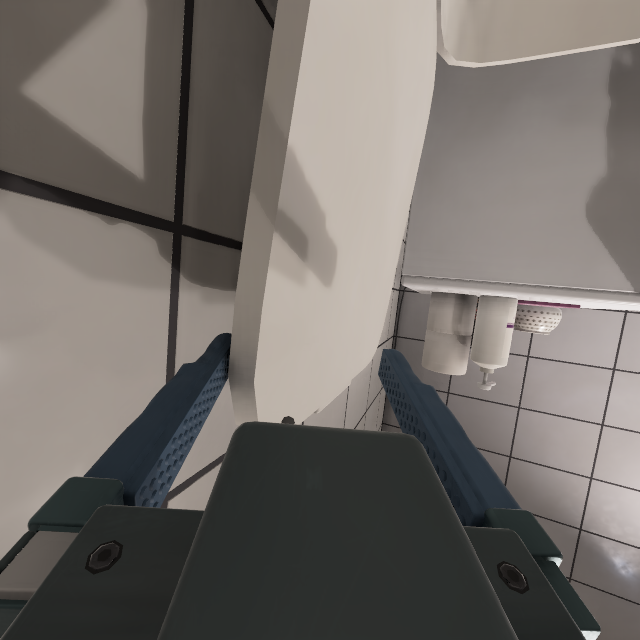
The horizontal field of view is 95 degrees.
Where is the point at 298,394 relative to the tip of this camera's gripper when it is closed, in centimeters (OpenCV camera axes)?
(-0.8, 2.7, 1.8)

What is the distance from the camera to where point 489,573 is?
0.050m

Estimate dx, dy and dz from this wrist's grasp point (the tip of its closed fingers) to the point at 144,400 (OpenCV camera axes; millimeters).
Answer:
(-110, 33, 27)

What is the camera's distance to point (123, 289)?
17.2 cm

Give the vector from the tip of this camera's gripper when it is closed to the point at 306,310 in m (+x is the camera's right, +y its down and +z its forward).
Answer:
(-0.002, -0.025, 0.001)

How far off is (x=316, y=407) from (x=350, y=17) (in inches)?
8.99

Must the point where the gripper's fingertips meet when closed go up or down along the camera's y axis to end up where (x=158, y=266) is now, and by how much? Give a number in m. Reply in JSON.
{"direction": "up", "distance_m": 0.054}

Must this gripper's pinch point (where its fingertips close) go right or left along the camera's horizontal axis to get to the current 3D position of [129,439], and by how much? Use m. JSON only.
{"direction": "left", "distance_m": 0.047}

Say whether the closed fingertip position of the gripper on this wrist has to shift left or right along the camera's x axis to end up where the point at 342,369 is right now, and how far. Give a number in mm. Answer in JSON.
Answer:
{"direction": "right", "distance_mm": 26}

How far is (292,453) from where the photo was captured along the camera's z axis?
0.042m

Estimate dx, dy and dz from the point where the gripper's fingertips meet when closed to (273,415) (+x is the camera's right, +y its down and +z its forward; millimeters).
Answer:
(-19, 32, -8)

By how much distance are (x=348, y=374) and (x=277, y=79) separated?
0.240 m

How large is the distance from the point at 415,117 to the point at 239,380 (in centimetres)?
33.8

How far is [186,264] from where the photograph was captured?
8.32 inches

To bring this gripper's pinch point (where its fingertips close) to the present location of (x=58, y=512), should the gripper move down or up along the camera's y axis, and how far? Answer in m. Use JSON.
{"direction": "down", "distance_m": 0.019}

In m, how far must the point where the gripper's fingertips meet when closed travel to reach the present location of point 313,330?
0.022

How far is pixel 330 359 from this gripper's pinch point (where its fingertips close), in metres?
0.066

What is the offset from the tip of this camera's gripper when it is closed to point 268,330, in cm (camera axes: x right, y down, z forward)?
(-1.8, -1.5, -3.3)

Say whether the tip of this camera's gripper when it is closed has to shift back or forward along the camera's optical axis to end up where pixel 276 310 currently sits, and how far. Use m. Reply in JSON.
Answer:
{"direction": "back", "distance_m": 0.030}

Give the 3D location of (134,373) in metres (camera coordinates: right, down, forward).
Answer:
(-0.117, 0.034, 0.185)
